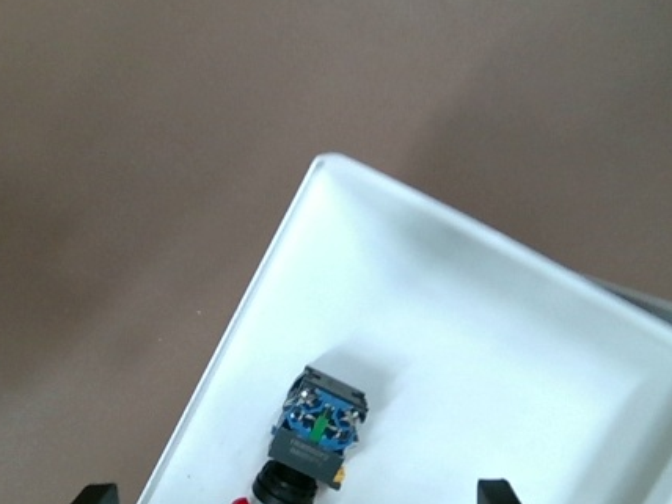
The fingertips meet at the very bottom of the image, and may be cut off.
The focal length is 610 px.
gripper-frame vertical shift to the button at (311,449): down 1.3 in
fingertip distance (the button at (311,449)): 4.5 in
